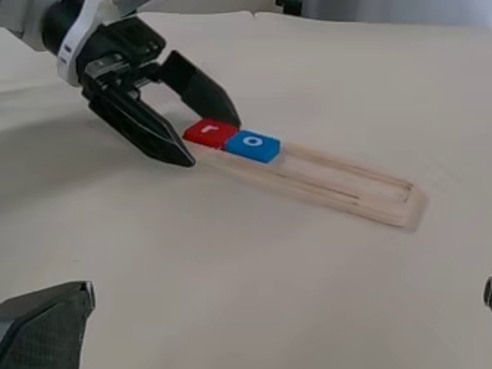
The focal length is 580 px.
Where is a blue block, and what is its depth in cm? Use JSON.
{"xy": [251, 146], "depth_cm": 39.2}
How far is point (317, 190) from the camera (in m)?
0.369
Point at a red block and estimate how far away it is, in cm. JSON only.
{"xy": [212, 134], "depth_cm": 39.9}
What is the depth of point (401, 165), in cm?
41.3
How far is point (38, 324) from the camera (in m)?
0.080
